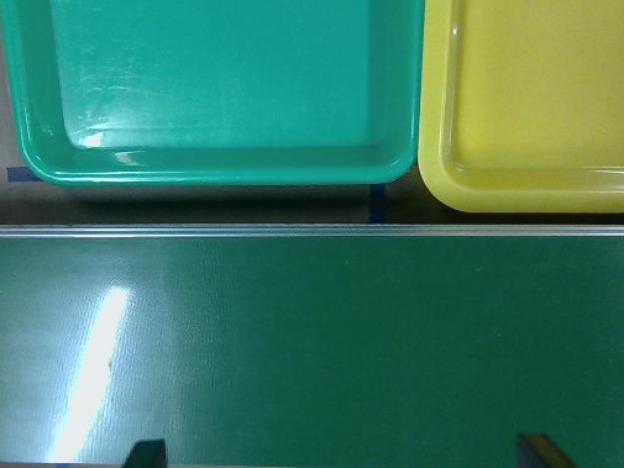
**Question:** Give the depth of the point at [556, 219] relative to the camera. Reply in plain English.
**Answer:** Depth: 36.4 centimetres.

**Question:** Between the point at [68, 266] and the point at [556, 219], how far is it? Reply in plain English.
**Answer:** About 29.6 centimetres, straight-line.

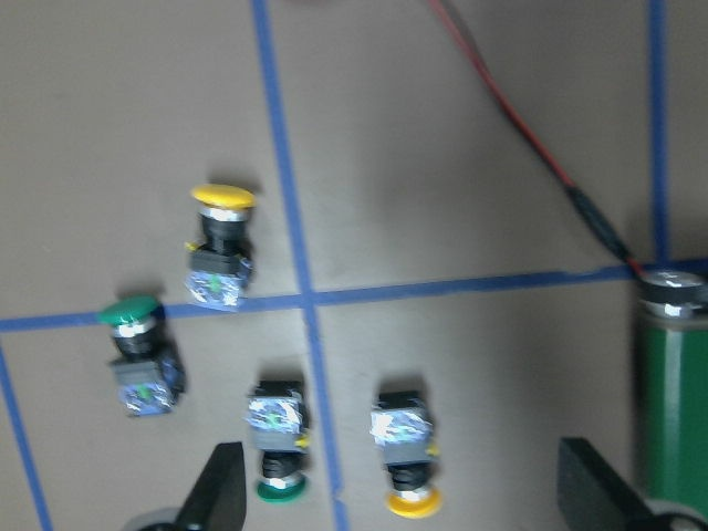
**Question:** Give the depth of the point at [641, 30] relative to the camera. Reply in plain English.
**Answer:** Depth: 31.1 centimetres.

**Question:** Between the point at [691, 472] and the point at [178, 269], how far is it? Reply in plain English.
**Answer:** About 34.5 centimetres, straight-line.

